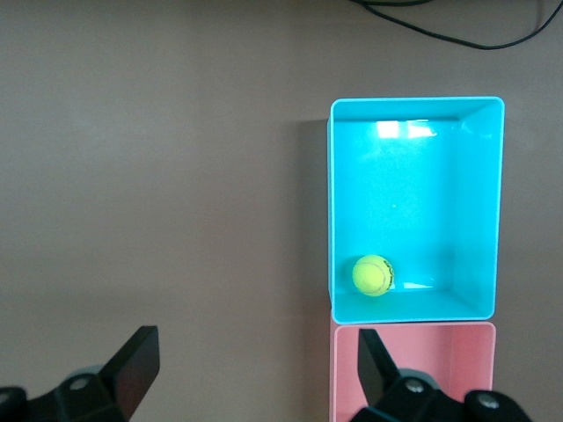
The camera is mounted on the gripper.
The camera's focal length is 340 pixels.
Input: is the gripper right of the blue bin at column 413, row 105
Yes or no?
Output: no
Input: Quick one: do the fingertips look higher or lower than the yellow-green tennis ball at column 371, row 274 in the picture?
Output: lower
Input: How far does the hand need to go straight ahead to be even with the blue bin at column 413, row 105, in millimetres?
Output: 354 mm
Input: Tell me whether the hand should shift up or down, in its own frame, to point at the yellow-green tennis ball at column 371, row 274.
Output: down
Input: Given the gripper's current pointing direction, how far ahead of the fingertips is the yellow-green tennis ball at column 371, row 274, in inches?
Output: 14.3 in
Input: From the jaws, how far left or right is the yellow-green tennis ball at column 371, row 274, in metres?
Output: right: 0.153 m
